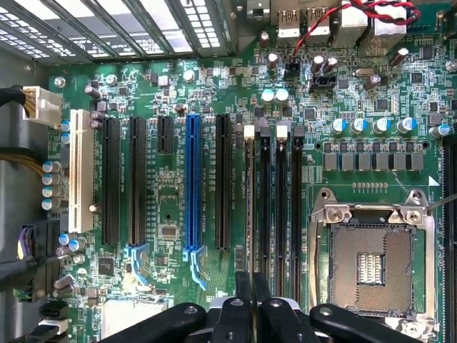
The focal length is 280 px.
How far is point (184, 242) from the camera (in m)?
0.199
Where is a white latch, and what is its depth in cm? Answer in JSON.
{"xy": [249, 131], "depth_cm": 17.6}
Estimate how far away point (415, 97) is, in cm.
18.0
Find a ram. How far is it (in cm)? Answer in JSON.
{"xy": [250, 215], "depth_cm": 19.0}
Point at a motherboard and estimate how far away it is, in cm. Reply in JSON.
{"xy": [168, 236], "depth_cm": 20.1}
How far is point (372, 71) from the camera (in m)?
0.182
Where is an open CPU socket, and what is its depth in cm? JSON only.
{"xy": [371, 265], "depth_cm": 18.1}
